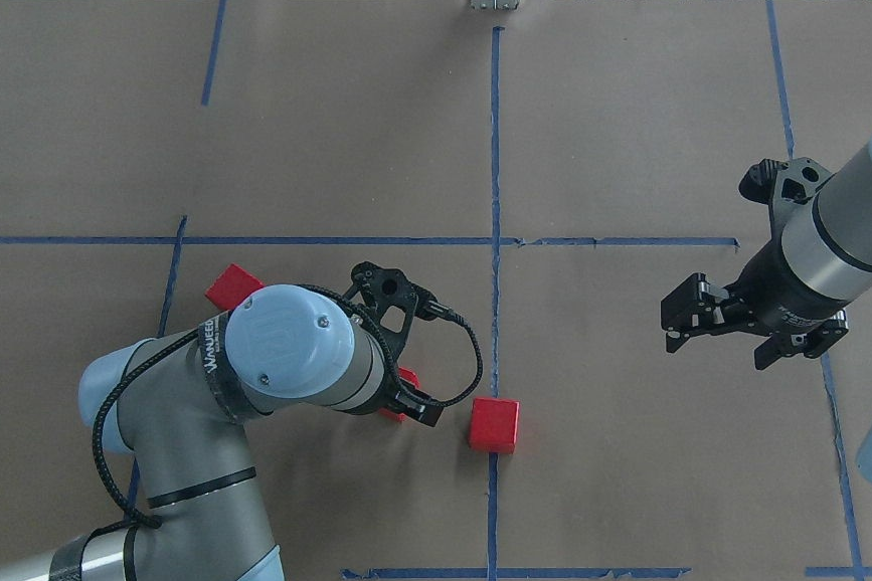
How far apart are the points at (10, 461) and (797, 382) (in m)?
0.906
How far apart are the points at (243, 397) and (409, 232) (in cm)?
44.4
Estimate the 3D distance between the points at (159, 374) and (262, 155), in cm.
52.9
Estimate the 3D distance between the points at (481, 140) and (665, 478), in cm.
49.9
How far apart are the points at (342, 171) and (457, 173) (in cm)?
15.2
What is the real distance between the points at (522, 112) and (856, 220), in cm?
60.5
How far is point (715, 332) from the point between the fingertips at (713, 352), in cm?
7.4
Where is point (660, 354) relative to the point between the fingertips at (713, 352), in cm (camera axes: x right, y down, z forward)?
-1.4, 0.9, 17.4
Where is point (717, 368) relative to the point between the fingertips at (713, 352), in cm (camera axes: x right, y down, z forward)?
5.3, 2.6, 16.6
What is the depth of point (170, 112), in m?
0.966
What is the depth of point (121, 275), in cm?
87.7
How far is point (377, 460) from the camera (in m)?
0.797
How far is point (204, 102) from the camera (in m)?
0.971
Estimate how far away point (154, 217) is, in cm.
90.0
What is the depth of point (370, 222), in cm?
90.4
